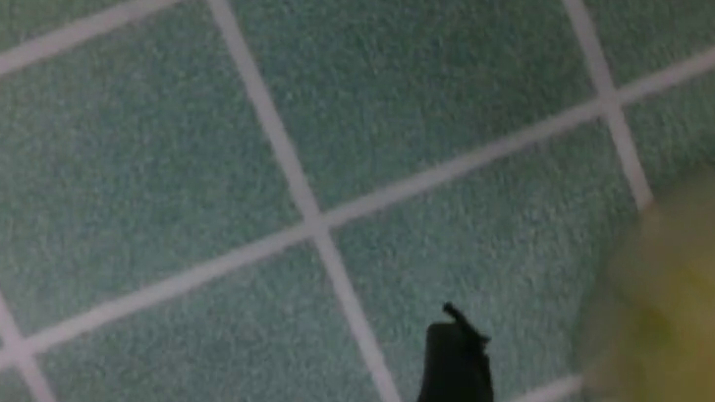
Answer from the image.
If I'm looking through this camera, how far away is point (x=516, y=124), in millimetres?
Estimated at 160 mm.
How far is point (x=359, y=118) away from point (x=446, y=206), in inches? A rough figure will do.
Estimated: 1 in.
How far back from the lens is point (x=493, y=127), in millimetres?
Looks like 159 mm.
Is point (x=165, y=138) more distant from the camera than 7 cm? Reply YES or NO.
YES
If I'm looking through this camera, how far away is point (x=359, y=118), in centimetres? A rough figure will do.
Roughly 16 cm.
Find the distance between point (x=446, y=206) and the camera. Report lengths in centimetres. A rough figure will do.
Roughly 16 cm from the viewpoint.
